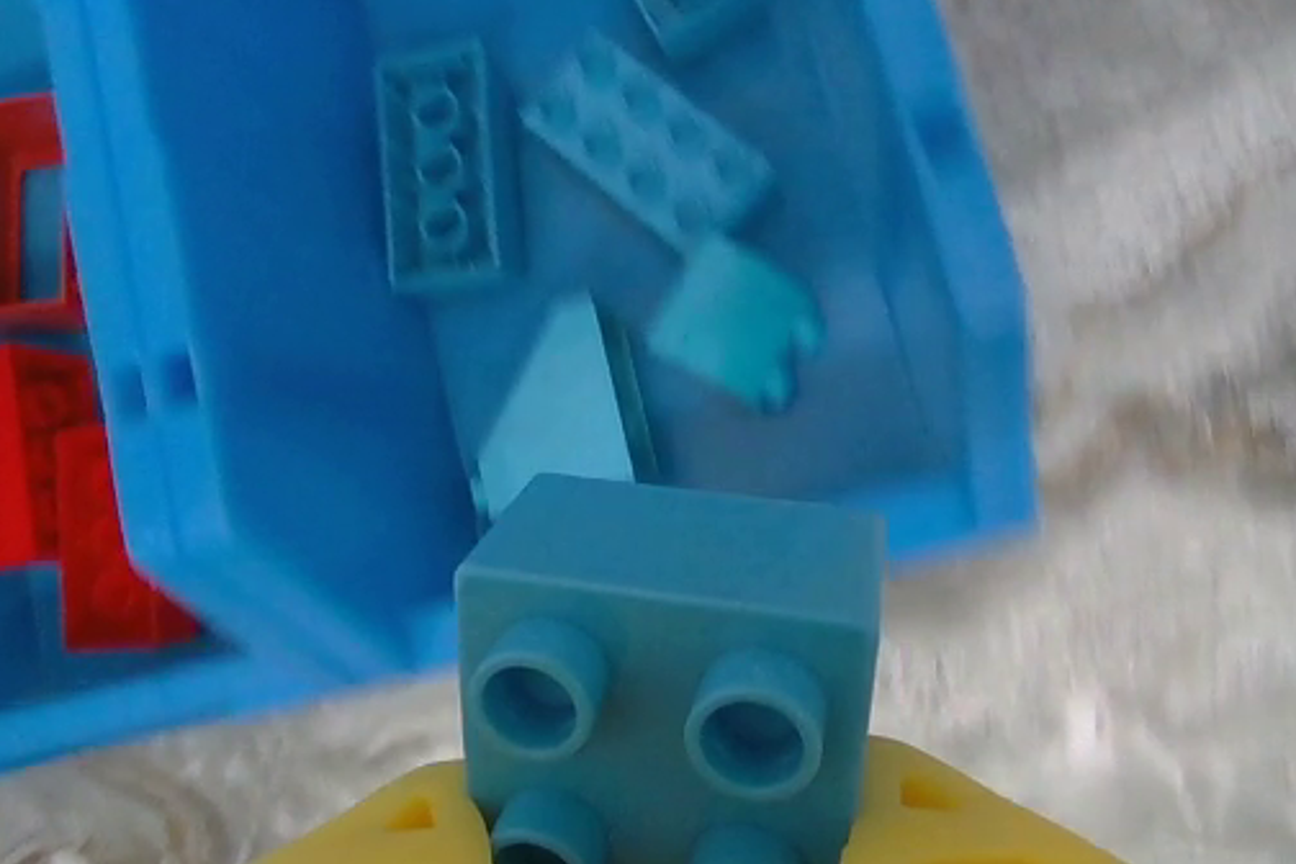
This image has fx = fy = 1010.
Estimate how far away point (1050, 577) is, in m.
0.253
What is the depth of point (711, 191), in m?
0.256
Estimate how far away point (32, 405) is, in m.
0.293
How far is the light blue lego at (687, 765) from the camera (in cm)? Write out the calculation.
True size ≈ 3.0 cm
Edges: (469, 765), (862, 765)
Size in pixels = 862 − 469 = 393 px
Distance from the camera = focal length × true size ÷ size in pixels = 1010 × 3.0 ÷ 393 = 7.7 cm
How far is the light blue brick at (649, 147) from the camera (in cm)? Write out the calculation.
True size ≈ 6.6 cm
Edges: (556, 74), (744, 222)
Size in pixels = √((744 − 556)² + (222 − 74)²) = 239 px
Distance from the camera = focal length × true size ÷ size in pixels = 1010 × 6.6 ÷ 239 = 27.9 cm
